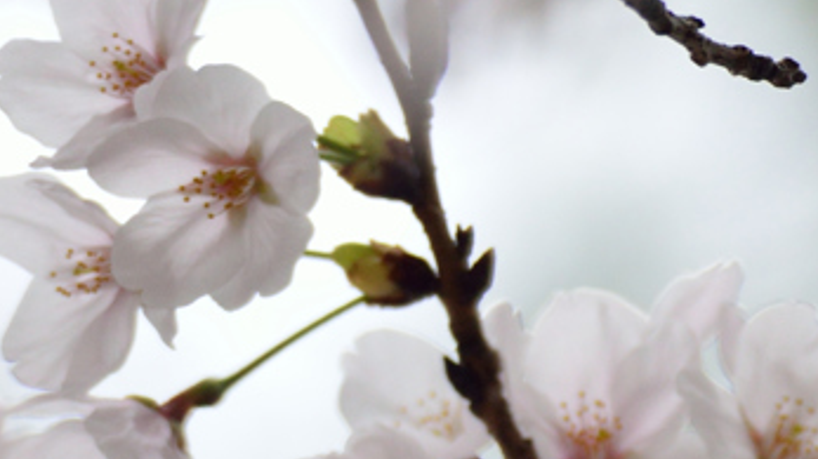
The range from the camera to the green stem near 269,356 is 13.5 inches.
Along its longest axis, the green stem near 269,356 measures 1.0 inches.
